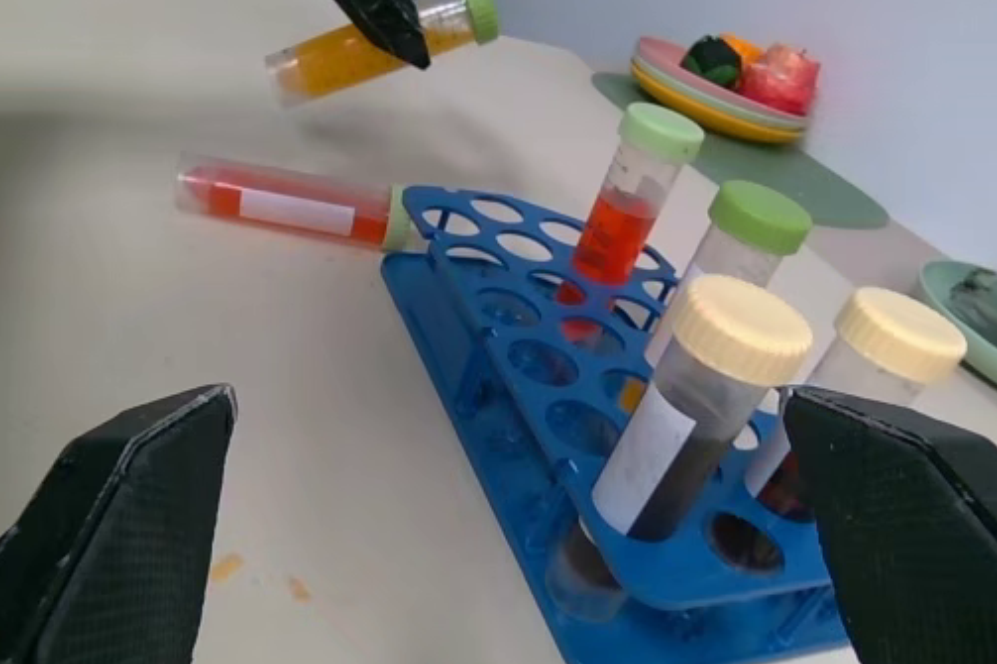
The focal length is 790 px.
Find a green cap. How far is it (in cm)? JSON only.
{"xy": [770, 222], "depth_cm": 27.6}
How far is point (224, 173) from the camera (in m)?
0.384
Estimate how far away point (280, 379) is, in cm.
30.8
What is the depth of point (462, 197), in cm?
39.1
